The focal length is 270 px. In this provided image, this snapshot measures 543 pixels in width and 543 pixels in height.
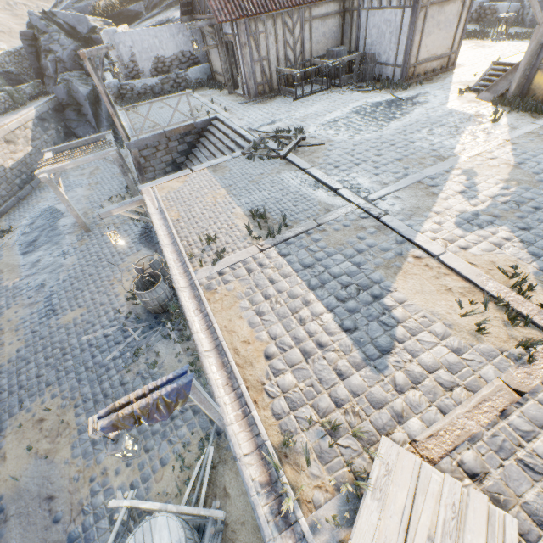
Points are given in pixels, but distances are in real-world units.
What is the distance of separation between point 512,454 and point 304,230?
448 cm

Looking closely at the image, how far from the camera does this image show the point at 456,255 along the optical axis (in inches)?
189

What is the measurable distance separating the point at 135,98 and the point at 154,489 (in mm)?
18864

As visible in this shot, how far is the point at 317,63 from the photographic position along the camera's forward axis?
12.3 metres

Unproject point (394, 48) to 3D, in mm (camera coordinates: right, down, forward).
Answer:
(5094, -9254, 11281)

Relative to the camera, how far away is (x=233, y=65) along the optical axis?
1364 centimetres

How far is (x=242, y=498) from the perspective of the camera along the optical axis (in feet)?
18.0

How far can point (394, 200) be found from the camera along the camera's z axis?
6.13 meters

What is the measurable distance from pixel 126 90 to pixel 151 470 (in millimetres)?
18617

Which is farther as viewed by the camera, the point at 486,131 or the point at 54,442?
the point at 486,131

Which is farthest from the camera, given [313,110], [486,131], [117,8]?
[117,8]

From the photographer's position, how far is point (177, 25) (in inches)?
586

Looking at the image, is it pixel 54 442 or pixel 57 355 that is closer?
pixel 54 442

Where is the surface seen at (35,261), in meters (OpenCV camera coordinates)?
(-10.46, -0.43, 12.02)

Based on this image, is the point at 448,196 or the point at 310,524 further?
the point at 448,196

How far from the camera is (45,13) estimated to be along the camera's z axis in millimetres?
20219

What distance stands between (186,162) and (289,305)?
10821 mm

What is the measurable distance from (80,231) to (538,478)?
16497 millimetres

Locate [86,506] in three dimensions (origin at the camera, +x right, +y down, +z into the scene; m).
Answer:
(-3.91, 4.95, 5.73)

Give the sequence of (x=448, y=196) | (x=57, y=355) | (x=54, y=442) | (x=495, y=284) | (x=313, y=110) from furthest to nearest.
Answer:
(x=313, y=110) → (x=57, y=355) → (x=54, y=442) → (x=448, y=196) → (x=495, y=284)

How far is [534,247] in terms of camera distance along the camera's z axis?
15.4ft

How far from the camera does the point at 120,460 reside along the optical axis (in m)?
6.23

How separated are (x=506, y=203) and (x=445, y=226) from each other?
4.89 ft
